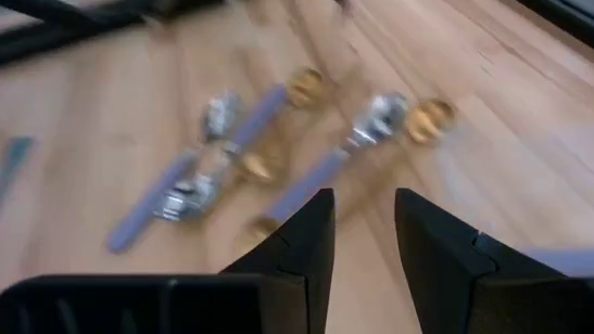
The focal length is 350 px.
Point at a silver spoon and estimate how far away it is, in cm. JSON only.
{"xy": [224, 107], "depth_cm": 32.5}
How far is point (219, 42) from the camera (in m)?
0.429
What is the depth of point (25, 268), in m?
0.257
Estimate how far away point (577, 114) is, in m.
0.287
